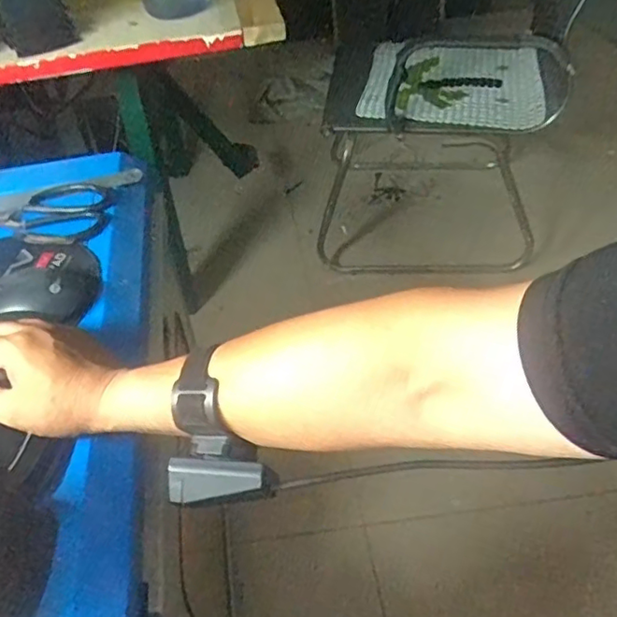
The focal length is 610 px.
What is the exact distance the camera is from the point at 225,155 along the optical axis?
1.789m

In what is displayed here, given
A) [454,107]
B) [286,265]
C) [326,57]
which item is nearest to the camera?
[454,107]

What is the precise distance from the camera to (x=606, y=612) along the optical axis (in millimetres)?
1094

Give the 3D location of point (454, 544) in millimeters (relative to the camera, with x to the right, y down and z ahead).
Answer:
(252, 412, 1111)

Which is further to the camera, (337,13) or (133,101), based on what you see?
(337,13)

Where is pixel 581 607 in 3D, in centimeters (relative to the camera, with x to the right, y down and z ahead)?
(45.7, 50.5, 109.8)

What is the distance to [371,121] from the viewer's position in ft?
4.875

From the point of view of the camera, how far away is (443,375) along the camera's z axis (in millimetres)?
325

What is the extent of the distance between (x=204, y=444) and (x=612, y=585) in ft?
3.167

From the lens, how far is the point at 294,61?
8.335 feet

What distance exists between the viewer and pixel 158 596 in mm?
429

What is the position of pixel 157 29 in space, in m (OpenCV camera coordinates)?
(-0.255, -0.471, 0.998)

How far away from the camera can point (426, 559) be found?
43.95 inches

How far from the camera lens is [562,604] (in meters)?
1.100

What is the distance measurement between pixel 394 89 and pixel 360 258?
3.117 feet

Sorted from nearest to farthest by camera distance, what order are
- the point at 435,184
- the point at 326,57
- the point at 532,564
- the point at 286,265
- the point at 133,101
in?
the point at 532,564 < the point at 133,101 < the point at 286,265 < the point at 435,184 < the point at 326,57

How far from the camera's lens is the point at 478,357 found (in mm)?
318

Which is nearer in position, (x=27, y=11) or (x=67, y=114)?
(x=27, y=11)

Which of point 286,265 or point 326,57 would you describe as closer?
point 286,265

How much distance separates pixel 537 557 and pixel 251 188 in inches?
49.58

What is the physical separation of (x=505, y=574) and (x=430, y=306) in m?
0.937

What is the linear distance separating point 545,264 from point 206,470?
165.4cm

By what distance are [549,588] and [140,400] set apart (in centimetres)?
95.7
